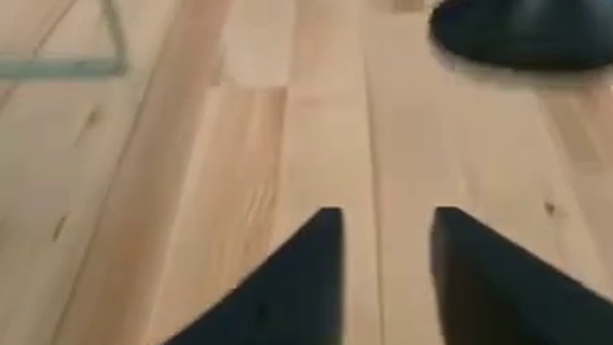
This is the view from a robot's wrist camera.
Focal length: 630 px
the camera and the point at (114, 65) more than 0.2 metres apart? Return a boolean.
true
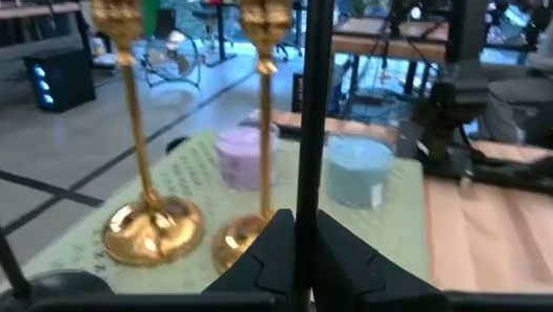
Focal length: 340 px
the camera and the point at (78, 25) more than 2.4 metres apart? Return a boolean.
true
